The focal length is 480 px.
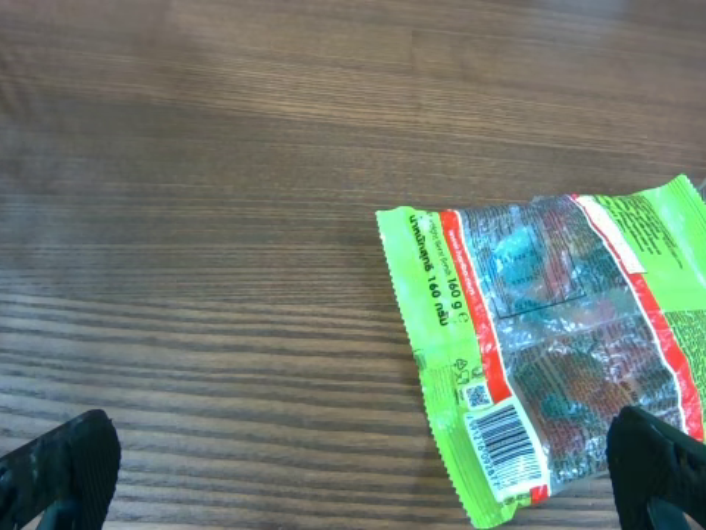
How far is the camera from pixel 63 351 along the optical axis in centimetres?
19.8

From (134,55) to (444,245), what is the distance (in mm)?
221

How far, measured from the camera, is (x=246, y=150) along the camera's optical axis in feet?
0.863

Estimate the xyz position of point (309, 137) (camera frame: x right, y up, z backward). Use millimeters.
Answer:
(-25, 73, -275)

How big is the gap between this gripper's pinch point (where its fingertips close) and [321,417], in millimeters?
108

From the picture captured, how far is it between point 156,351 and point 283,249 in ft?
0.239

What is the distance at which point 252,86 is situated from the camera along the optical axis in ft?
0.949

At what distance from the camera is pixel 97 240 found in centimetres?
22.5

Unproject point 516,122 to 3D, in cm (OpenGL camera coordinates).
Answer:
(10.6, 9.2, -30.6)

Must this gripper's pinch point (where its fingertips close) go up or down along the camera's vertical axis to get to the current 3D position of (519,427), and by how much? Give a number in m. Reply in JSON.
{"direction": "down", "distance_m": 0.030}

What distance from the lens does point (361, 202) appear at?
0.256 metres

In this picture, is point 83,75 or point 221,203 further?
point 83,75

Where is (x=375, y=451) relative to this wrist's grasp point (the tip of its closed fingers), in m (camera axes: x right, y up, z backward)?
(0.008, -0.042, -0.099)

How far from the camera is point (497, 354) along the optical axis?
0.671 ft

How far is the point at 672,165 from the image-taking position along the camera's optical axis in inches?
12.03

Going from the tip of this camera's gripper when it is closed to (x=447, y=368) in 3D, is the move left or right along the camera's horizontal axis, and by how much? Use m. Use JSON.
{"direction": "right", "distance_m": 0.039}

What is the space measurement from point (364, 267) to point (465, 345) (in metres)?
0.063

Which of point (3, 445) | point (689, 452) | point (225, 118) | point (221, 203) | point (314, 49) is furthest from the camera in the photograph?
point (314, 49)

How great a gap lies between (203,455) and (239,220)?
0.110 metres

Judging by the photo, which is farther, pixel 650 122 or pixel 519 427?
pixel 650 122

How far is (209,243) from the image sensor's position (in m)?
0.231

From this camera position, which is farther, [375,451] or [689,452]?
[375,451]

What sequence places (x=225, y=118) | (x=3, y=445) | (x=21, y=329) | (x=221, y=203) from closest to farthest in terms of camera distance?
(x=3, y=445) → (x=21, y=329) → (x=221, y=203) → (x=225, y=118)

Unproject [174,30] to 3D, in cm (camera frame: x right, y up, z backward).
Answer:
(-11.4, 15.0, -30.6)

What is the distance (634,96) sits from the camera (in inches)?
13.30

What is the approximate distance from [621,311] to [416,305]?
0.296ft

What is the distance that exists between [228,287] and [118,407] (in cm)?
6.6
